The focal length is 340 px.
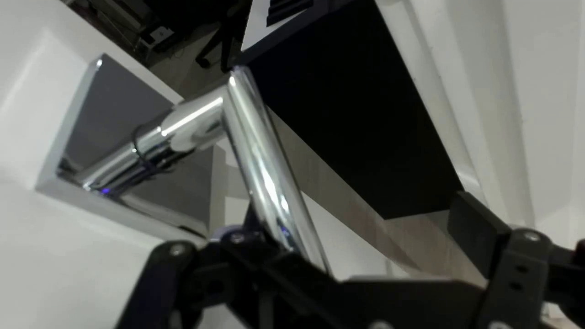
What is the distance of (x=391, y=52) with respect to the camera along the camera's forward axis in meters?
0.527

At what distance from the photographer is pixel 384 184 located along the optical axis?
884 millimetres

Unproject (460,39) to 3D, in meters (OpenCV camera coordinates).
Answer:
(0.084, -0.064, 0.170)

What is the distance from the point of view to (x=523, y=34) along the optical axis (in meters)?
0.154

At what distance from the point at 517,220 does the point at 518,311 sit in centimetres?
32.3

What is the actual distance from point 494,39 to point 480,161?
0.125 m

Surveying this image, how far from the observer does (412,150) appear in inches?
29.36

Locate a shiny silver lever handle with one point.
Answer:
(268, 176)

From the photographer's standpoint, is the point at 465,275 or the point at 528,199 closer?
the point at 528,199

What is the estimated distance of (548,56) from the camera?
0.542 feet

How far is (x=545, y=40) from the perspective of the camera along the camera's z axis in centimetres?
15.7

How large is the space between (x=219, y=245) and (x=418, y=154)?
2.323 feet

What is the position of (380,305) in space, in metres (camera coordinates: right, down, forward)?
(0.019, 0.032, 0.077)

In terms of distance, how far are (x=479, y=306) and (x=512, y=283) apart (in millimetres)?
16

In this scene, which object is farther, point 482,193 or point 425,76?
point 482,193

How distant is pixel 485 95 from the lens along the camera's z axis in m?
0.199

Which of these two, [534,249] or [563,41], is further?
[563,41]

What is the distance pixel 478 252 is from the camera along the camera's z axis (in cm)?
13.4
